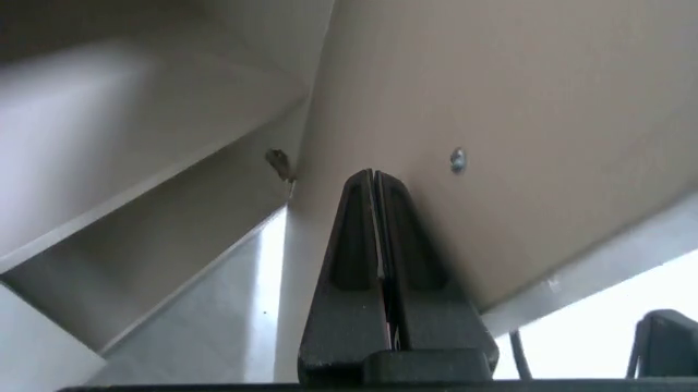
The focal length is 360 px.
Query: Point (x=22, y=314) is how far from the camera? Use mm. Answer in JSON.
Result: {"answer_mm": 304}
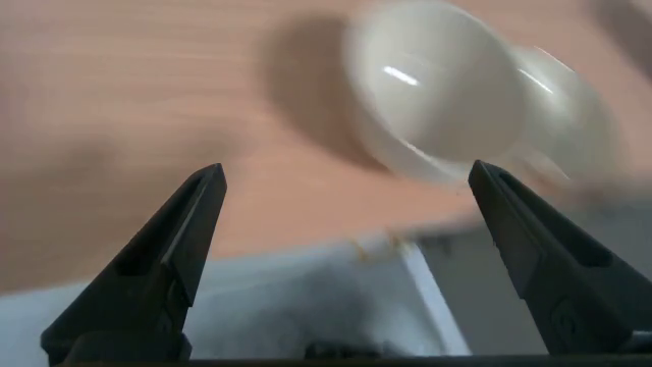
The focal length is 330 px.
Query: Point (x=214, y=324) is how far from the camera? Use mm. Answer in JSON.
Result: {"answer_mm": 863}
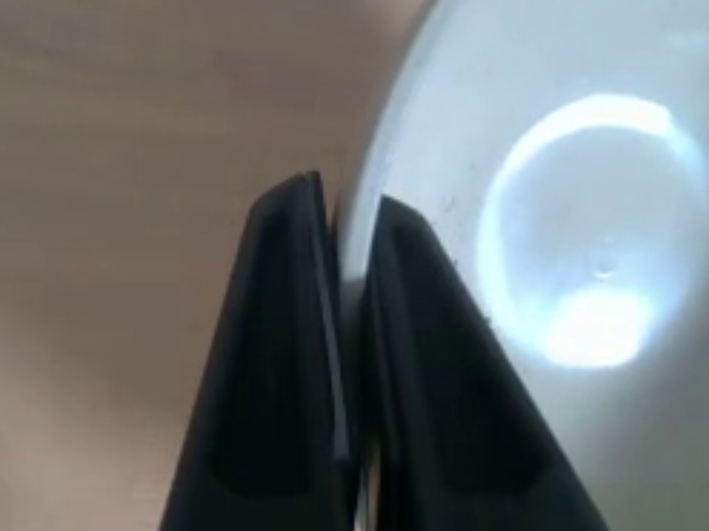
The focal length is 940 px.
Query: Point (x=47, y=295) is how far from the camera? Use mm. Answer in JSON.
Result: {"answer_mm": 173}
